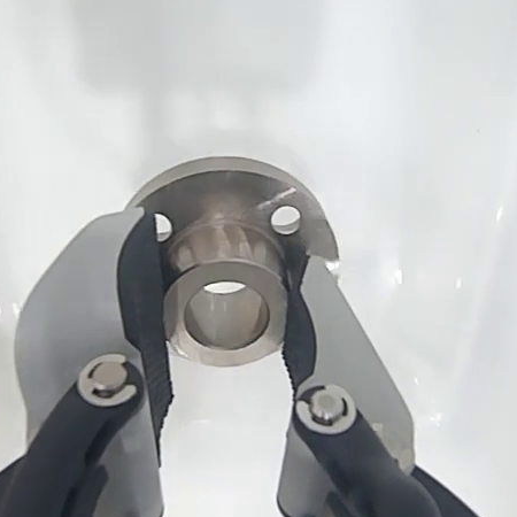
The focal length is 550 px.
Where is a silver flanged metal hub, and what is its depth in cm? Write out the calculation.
Position in the image: (236, 216)
Edge pixels: (214, 157), (269, 353)
Span in pixels = √((269 - 214)² + (353 - 157)²) = 204 px
True span ≈ 4.9 cm
Distance = focal length · true span / span in pixels = 550 · 4.9 / 204 = 13.2 cm
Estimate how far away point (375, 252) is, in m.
0.181
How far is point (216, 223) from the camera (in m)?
0.128
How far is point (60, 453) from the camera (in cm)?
7.8
